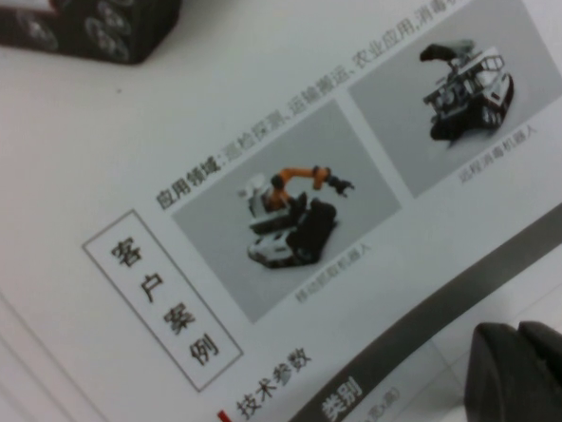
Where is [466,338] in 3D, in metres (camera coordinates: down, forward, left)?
(0.029, 0.129, -0.042)

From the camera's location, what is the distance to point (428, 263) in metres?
0.13

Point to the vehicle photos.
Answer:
(288,216)

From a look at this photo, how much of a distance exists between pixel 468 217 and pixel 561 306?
0.03 metres

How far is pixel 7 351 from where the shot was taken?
10.9cm

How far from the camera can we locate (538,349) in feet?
0.32

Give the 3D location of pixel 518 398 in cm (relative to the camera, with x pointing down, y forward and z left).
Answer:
(2.7, 8.2, -3.4)

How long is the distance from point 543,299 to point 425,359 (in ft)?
0.10

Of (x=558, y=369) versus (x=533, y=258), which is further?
(x=533, y=258)

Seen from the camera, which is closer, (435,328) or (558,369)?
(558,369)

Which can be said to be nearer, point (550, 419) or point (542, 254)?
point (550, 419)

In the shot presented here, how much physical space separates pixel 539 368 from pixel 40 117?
0.10 m

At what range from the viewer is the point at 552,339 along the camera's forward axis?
0.10 metres

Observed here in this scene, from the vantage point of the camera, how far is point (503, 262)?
0.13 meters

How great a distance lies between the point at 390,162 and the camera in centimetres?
12.3

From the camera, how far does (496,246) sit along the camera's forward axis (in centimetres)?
12.9

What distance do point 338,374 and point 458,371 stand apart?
0.093 feet

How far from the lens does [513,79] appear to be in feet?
0.42
